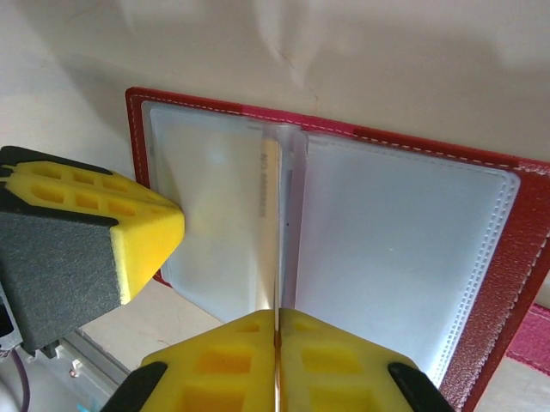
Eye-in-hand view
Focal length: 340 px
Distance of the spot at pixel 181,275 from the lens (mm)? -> ~173 mm.
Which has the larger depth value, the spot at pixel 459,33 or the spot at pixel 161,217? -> The spot at pixel 161,217.
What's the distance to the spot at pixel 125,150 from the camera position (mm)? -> ~169 mm.
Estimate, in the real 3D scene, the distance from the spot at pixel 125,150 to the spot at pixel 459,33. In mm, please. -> ~149 mm.
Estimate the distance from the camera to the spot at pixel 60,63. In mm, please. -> ~170 mm.
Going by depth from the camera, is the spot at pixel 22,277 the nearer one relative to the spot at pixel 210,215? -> Yes.
